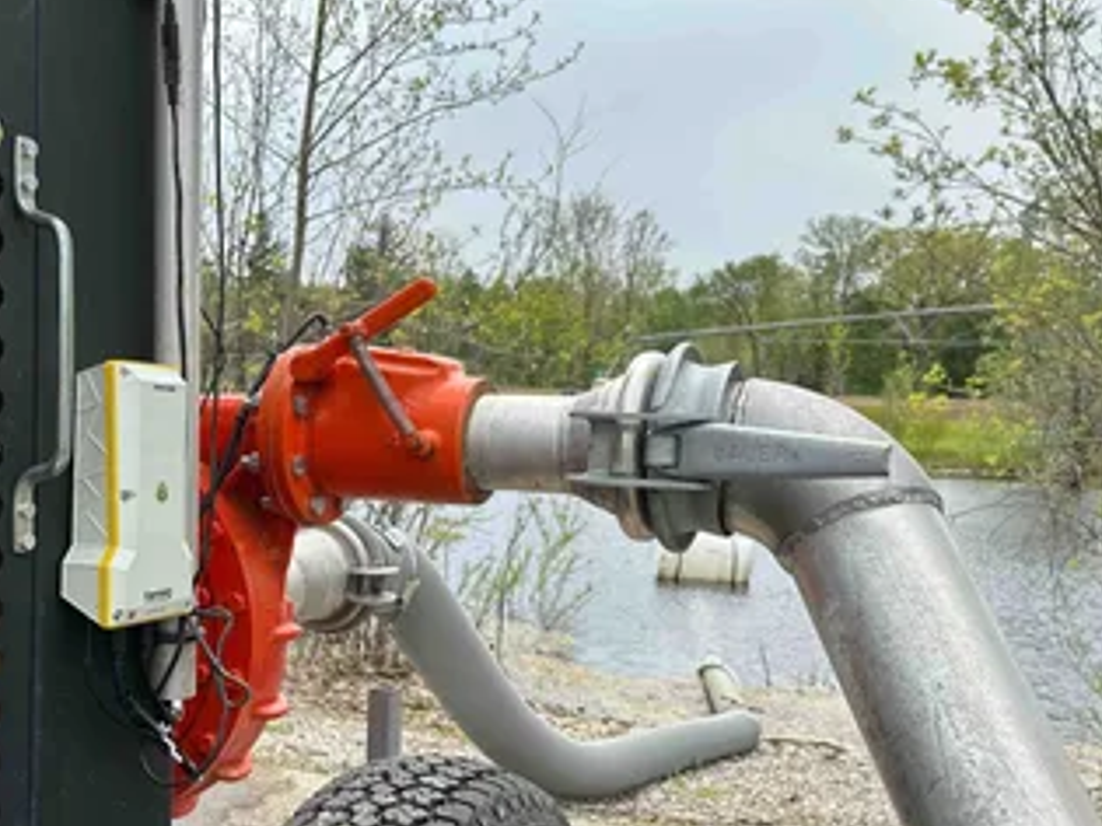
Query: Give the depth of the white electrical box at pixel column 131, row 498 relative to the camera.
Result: 1.78 meters
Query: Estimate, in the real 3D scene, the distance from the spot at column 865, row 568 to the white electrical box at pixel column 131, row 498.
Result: 0.78 meters
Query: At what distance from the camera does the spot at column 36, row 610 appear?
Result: 1.77 meters
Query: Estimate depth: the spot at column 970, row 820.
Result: 1.86 meters
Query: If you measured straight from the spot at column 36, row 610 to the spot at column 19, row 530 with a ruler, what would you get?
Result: 0.08 meters
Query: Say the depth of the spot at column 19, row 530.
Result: 1.73 meters
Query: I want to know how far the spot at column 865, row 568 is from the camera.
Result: 1.97 meters
